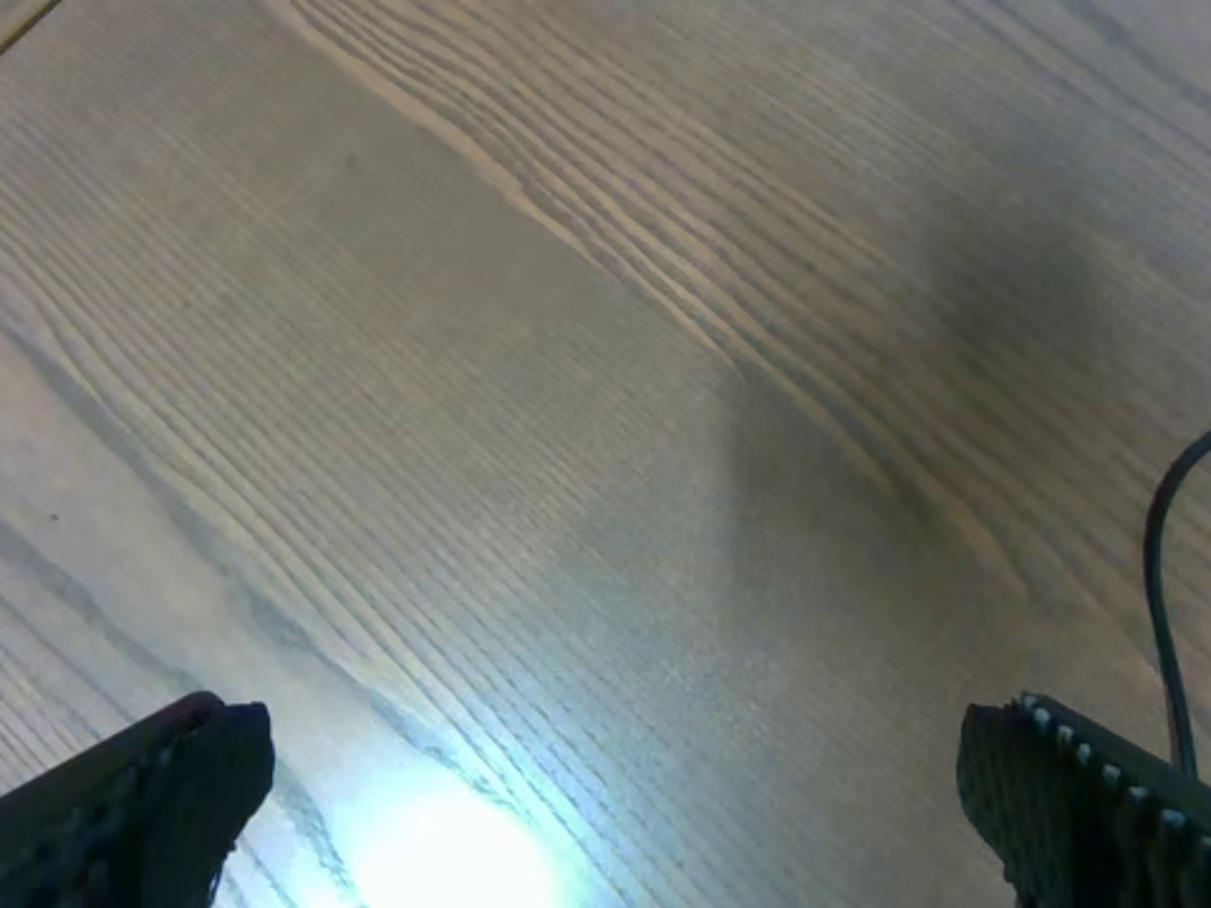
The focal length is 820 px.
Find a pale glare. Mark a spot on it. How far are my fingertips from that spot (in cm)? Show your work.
Where the fingertips would meet: pixel (611, 745), depth ≈ 9.5 cm
Pale glare: pixel (452, 853), depth ≈ 29.9 cm
Ahead = object depth - fingertip depth = 29.9 - 9.5 = 20.4 cm
Right of the fingertips ≈ -6.0 cm
Down from the fingertips ≈ 11.3 cm
Total distance = √(ahead² + right² + down²) = √(20.4² + (-6.0)² + 11.3²) = 24.1 cm
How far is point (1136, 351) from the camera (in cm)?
32.3
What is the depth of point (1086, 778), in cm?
8.1
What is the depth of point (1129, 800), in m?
0.074
